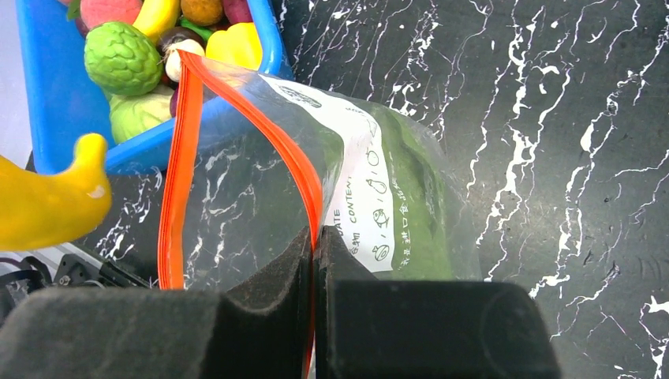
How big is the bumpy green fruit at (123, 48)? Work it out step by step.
Physical size ≈ 7.2 cm
Edges: (123, 22), (123, 95)
Size in the image = 95 - 22 = 73 px
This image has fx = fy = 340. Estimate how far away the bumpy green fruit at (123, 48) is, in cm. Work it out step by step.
Depth = focal length × physical size / size in the image = 340 × 7.2 / 73 = 33.5 cm
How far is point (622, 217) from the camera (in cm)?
30.9
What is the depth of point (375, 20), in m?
0.40
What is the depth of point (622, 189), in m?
0.31
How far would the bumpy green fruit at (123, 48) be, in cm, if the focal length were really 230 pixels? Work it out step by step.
Depth = focal length × physical size / size in the image = 230 × 7.2 / 73 = 22.7 cm
